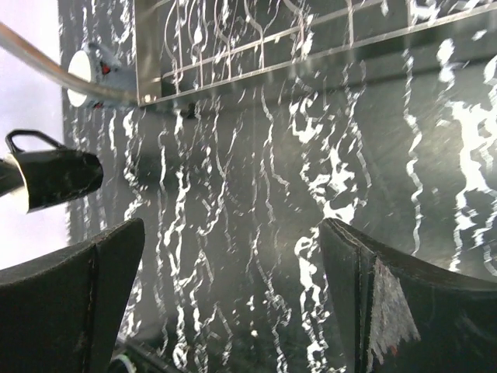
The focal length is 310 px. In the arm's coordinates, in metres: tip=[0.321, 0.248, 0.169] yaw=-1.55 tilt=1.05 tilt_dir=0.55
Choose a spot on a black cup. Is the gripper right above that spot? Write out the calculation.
Black cup: pixel (59, 175)
Going straight down, the gripper lands at: (353, 204)
Gap right in the picture ≈ -0.372 m
Gap up in the picture ≈ 0.028 m
Picture right, in the arm's axes = (cos(yaw), sin(yaw)) = (cos(-1.55), sin(-1.55)) = (0.021, -1.000)
Picture up, in the arm's axes = (-sin(yaw), cos(yaw)) = (1.000, 0.021)
Move = gap right · picture right + gap up · picture up = -0.372 · (0.021, -1.000) + 0.028 · (1.000, 0.021) = (0.020, 0.373) m
Goal = tip + move = (0.321, 0.248) + (0.020, 0.373) = (0.341, 0.621) m
Length of the move = √(0.020² + 0.373²) = 0.374 m
Lined up (within 0.02 m)? 0.374 ≥ 0.02, so no
